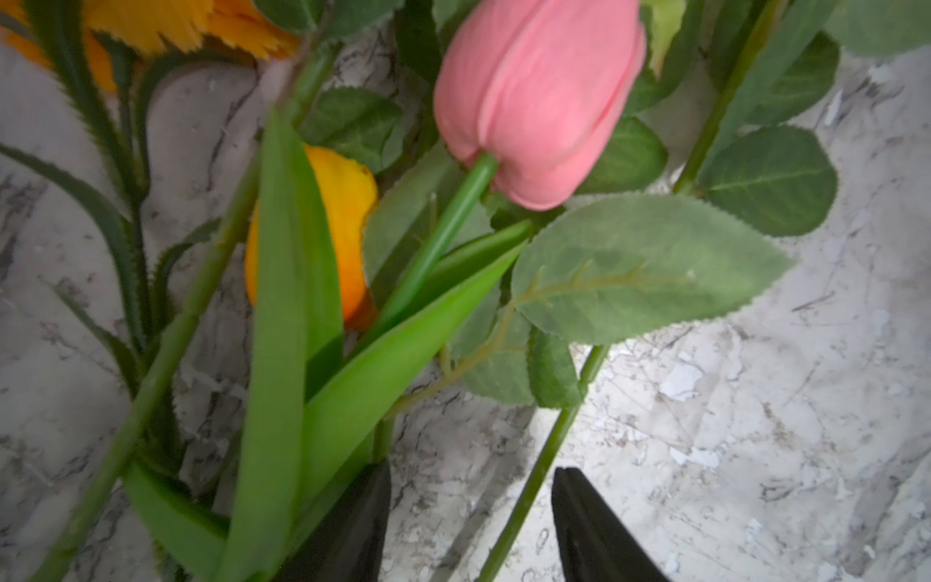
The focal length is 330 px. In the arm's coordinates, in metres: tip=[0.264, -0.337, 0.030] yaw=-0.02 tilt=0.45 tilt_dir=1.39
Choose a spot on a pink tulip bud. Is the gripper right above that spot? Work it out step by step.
Pink tulip bud: pixel (539, 101)
Spot straight below the gripper: (466, 451)
Error right in the image ≈ 0.010 m
Error up in the image ≈ 0.084 m
Image right, in the arm's axes = (cos(yaw), sin(yaw)) = (cos(-0.02), sin(-0.02)) = (1.000, -0.020)
Image up, in the arm's axes = (-sin(yaw), cos(yaw)) = (0.020, 1.000)
Move = error right × image right + error up × image up = 0.010 × (1.000, -0.020) + 0.084 × (0.020, 1.000) = (0.012, 0.084) m
Goal = tip + move = (0.264, -0.337) + (0.012, 0.084) = (0.276, -0.253) m
Length of the move = √(0.012² + 0.084²) = 0.085 m
Lined up (within 0.02 m)? 0.085 ≥ 0.02, so no
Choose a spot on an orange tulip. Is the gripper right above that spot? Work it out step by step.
Orange tulip: pixel (347, 221)
Spot straight below the gripper: (466, 451)
Error right in the image ≈ -0.030 m
Error up in the image ≈ 0.067 m
Image right, in the arm's axes = (cos(yaw), sin(yaw)) = (cos(-0.02), sin(-0.02)) = (1.000, -0.020)
Image up, in the arm's axes = (-sin(yaw), cos(yaw)) = (0.020, 1.000)
Move = error right × image right + error up × image up = -0.030 × (1.000, -0.020) + 0.067 × (0.020, 1.000) = (-0.029, 0.068) m
Goal = tip + move = (0.264, -0.337) + (-0.029, 0.068) = (0.235, -0.269) m
Length of the move = √((-0.029)² + 0.068²) = 0.074 m
Lined up (within 0.02 m)? 0.074 ≥ 0.02, so no
